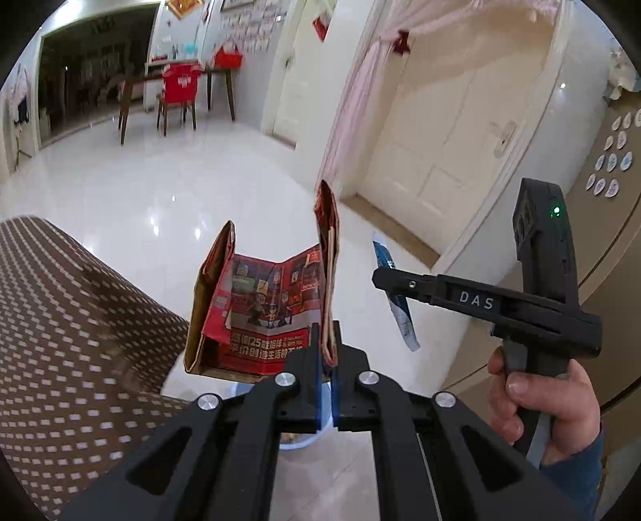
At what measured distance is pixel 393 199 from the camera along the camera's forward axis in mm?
1710

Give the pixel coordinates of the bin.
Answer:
[240,389]

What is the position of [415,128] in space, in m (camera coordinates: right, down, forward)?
(0.607, -0.913, 1.345)

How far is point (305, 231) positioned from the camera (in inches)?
54.75

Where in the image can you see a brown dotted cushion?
(72,321)

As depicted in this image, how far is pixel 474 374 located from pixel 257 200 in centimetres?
147.7

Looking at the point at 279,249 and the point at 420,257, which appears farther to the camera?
the point at 420,257

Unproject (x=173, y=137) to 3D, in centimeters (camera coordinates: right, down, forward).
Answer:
(-156.9, -137.4, 198.4)

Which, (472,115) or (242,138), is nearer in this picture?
(472,115)

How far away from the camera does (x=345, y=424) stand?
6.7cm

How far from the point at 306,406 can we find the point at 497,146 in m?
1.61

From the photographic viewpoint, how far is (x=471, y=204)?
132.4 cm

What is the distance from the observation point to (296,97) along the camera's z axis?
6.762 feet

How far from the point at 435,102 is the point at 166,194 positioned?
1.81 meters

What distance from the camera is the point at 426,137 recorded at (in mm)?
1331

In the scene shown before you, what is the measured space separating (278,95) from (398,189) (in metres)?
1.74

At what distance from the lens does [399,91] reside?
1.28m

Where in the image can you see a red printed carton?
(261,305)

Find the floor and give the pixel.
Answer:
(168, 192)

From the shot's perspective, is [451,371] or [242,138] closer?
[451,371]

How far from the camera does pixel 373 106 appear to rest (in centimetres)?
128.9
